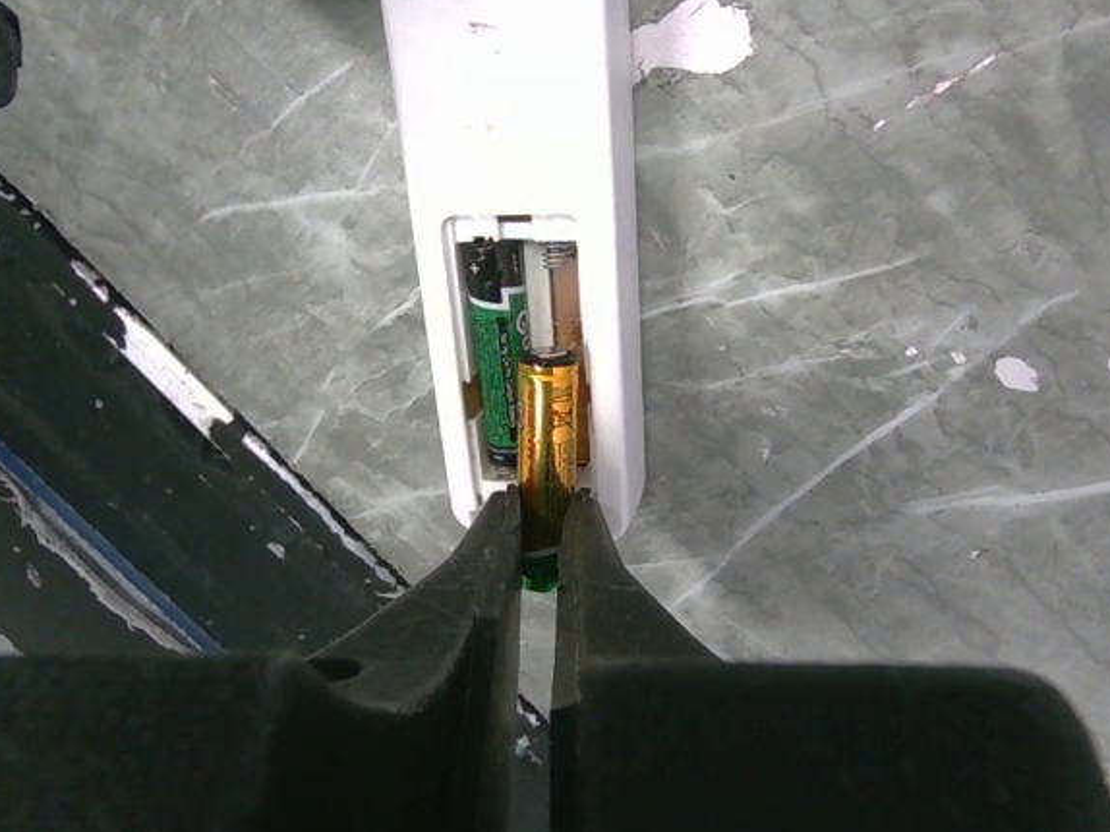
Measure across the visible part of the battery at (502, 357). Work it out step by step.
True size ≈ 4.1 cm
Opposite edges: (488, 239), (516, 460)
Size in the image = √((516 - 488)² + (460 - 239)²) = 223 px
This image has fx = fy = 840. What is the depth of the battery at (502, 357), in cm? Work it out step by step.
Depth = focal length · true size / size in the image = 840 · 4.1 / 223 = 15.4 cm
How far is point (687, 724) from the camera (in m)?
0.032
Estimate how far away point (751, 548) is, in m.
0.175
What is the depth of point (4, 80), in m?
0.102
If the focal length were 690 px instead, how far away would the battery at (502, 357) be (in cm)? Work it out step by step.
Depth = focal length · true size / size in the image = 690 · 4.1 / 223 = 12.7 cm
